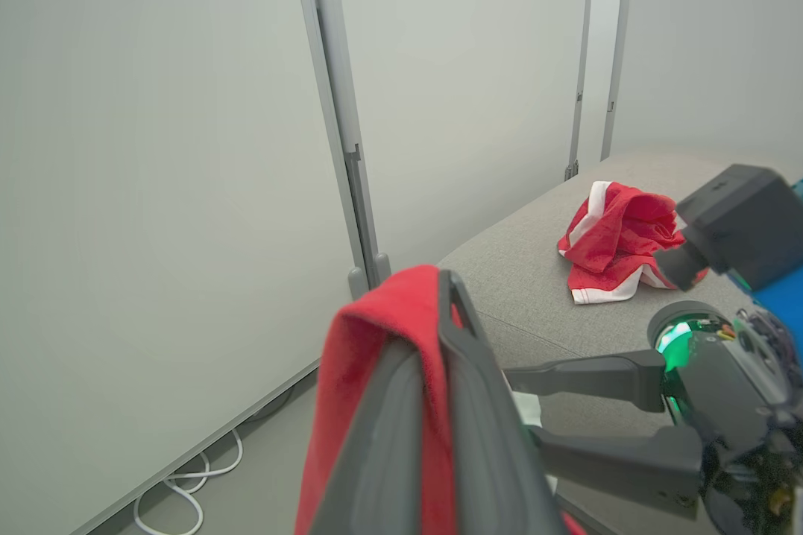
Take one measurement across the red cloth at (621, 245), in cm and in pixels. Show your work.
Actual size ≈ 14.4 cm
Edges: (606, 181), (633, 294)
Apparent size = √((633 − 606)² + (294 − 181)²) = 116 px
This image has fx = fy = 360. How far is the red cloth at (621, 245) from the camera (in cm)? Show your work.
Distance from the camera = focal length × actual size / apparent size = 360 × 14.4 / 116 = 44.7 cm
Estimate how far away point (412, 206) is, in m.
0.903
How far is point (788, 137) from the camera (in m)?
0.987
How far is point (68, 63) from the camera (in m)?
0.394
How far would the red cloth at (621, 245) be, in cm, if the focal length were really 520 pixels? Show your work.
Distance from the camera = focal length × actual size / apparent size = 520 × 14.4 / 116 = 64.6 cm
